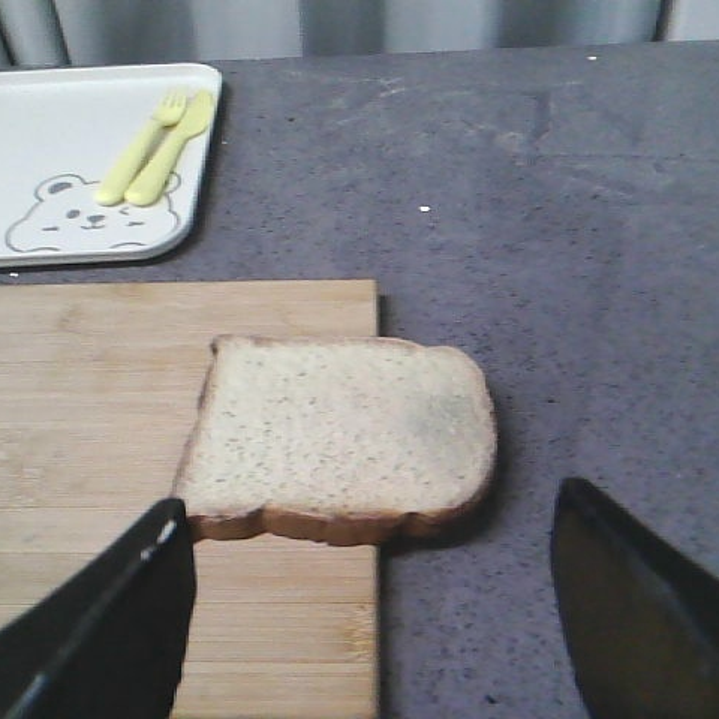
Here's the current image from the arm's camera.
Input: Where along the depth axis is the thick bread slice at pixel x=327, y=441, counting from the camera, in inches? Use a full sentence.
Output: The camera is separated from the thick bread slice at pixel x=327, y=441 by 12.7in.
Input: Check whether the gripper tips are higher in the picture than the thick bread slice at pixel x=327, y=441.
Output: No.
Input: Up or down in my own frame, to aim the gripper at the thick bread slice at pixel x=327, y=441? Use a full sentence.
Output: For pointing at the thick bread slice at pixel x=327, y=441, the required vertical shift in gripper coordinates is down.
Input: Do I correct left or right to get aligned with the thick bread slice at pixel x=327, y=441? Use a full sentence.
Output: For alignment with the thick bread slice at pixel x=327, y=441, the direction of travel is left.
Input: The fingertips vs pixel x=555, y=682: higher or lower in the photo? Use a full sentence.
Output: In the photo, the fingertips appear higher than pixel x=555, y=682.
